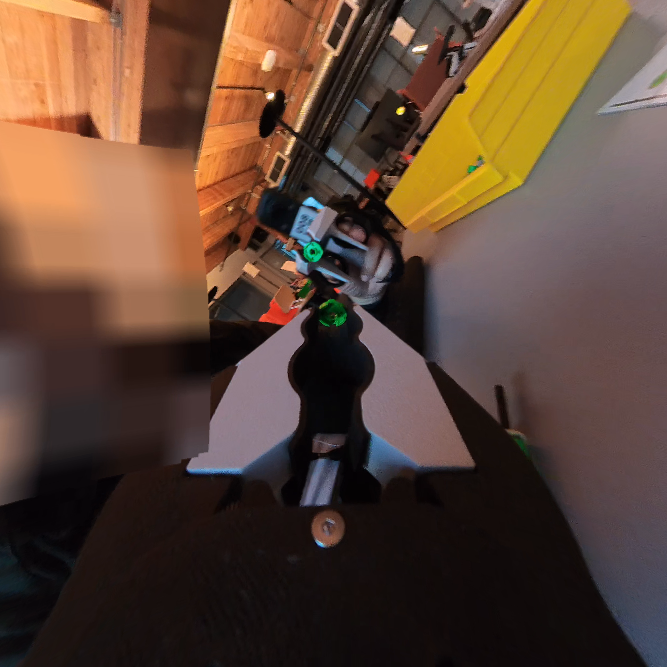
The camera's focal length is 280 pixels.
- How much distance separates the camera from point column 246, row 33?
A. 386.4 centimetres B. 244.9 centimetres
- A.
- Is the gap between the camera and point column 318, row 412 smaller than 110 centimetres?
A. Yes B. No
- A.
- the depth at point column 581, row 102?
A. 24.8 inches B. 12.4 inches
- B.
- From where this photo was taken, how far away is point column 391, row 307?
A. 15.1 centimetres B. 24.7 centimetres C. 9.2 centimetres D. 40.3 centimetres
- D.
